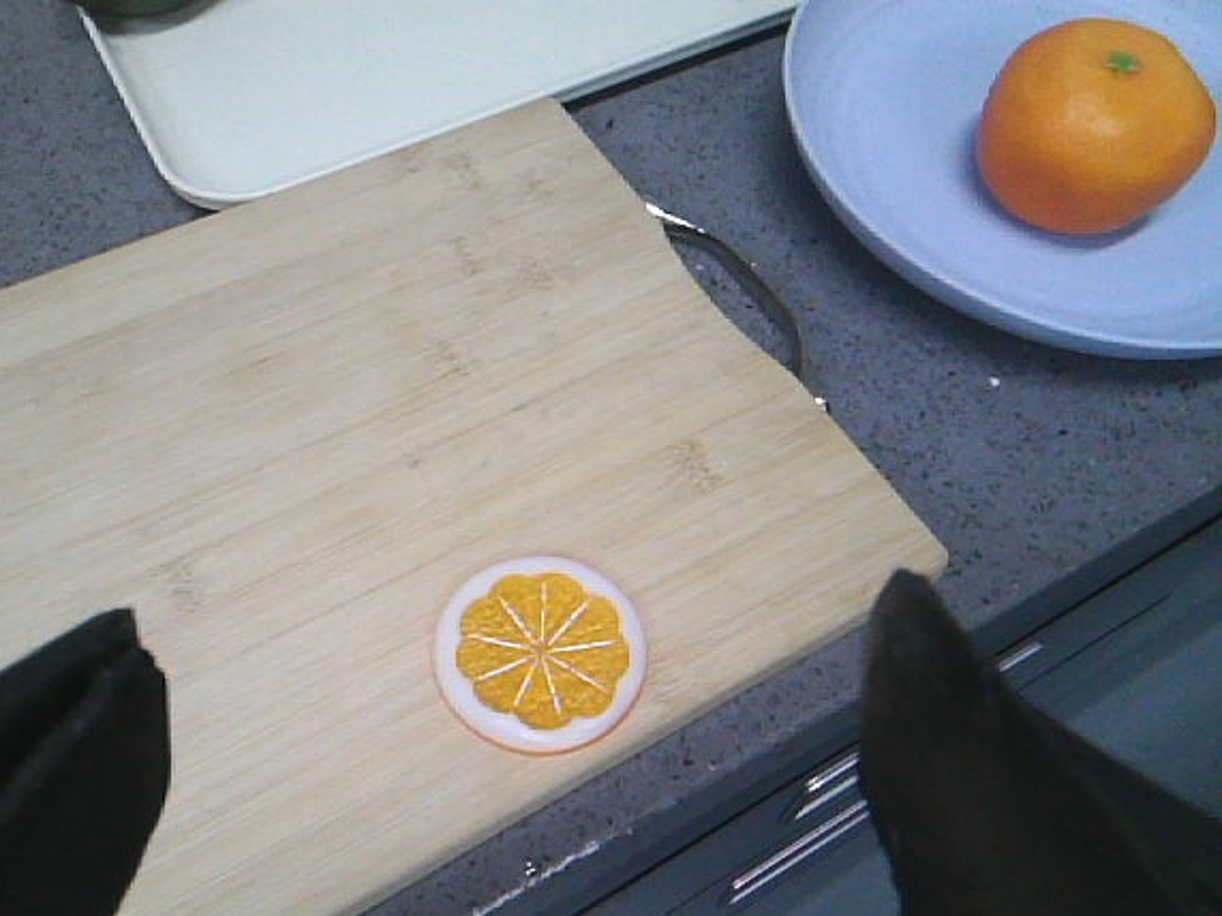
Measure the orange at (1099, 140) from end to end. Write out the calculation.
True size ≈ 7.4 cm
Endpoints: (1025, 41), (1150, 208)
Size in the image = √((1150 - 1025)² + (208 - 41)²) = 209 px
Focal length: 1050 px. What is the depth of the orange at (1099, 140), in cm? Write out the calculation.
Distance = focal length · true size / size in the image = 1050 · 7.4 / 209 = 37.2 cm
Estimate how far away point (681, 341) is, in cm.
35.1
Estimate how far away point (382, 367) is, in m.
0.344
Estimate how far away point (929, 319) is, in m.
0.377
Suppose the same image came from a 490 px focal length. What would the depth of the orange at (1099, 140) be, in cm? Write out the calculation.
Distance = focal length · true size / size in the image = 490 · 7.4 / 209 = 17.3 cm
